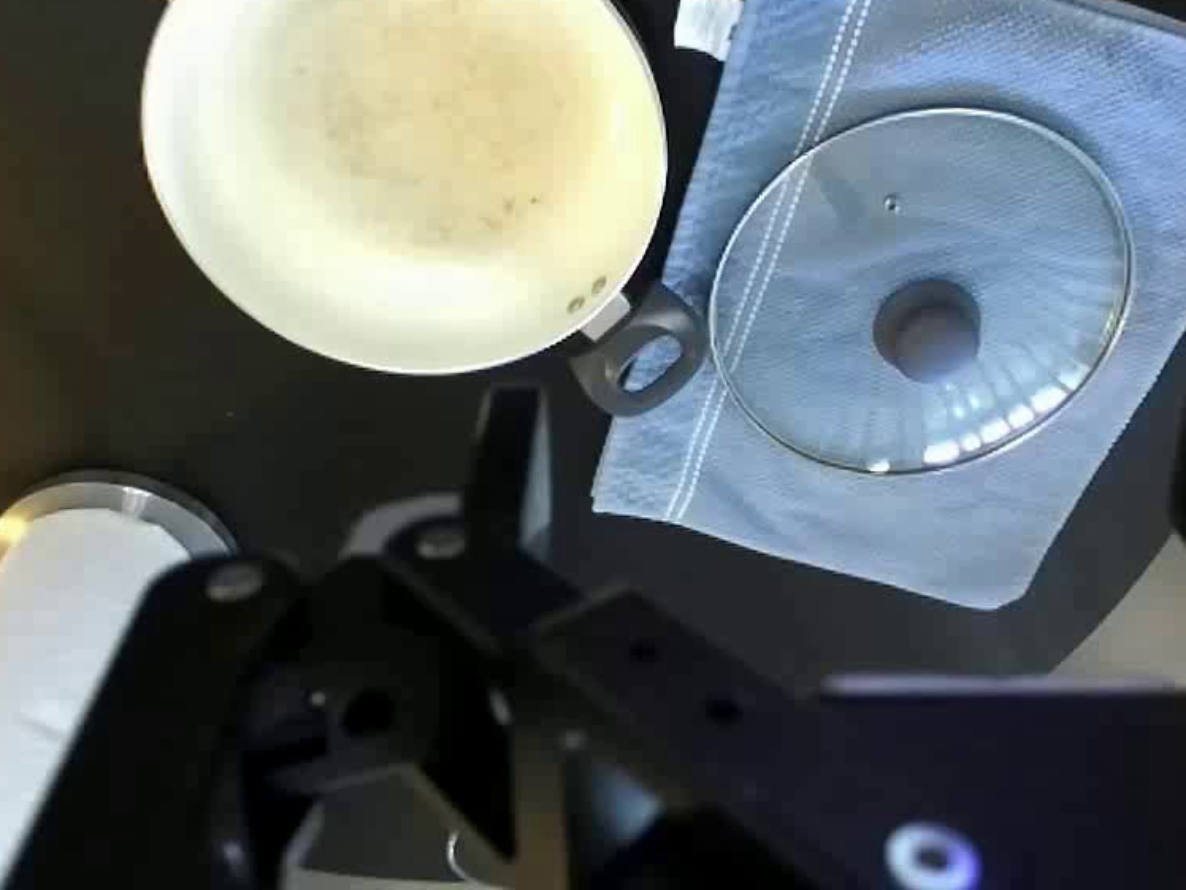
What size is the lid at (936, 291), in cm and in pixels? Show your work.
Physical span ~ 26.1 cm
Edges: (714, 291), (1129, 291)
Span in pixels = 1129 - 714 = 415 px
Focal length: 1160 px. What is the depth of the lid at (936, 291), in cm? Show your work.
Distance from the camera = focal length * physical span / span in pixels = 1160 * 26.1 / 415 = 73.0 cm
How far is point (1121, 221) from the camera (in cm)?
70.3
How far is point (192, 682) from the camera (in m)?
0.093
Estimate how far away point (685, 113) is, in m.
0.664
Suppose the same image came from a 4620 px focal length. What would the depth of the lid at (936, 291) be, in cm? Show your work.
Distance from the camera = focal length * physical span / span in pixels = 4620 * 26.1 / 415 = 290.6 cm
